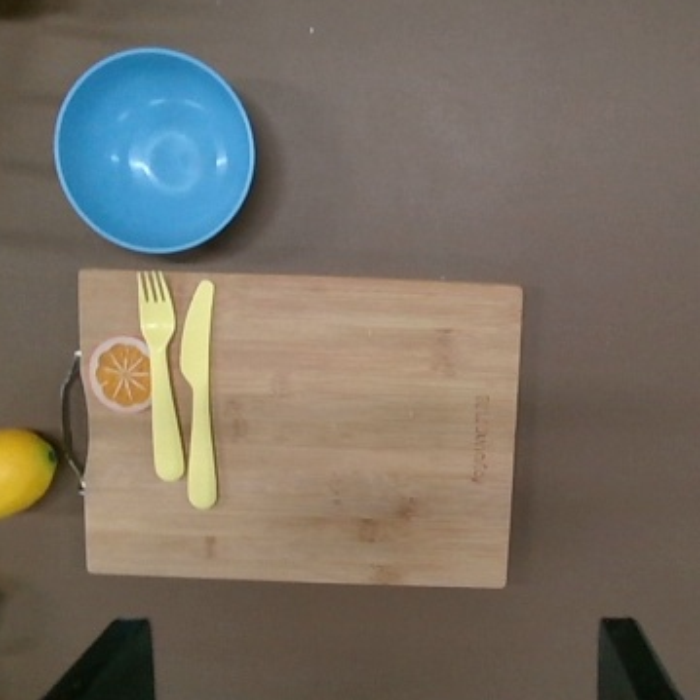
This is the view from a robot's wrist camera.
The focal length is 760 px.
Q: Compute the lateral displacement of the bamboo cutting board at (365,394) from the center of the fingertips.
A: Roughly 3.6 cm to the left for the bamboo cutting board.
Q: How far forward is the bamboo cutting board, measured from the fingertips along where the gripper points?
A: 41.2 cm along the approach axis.
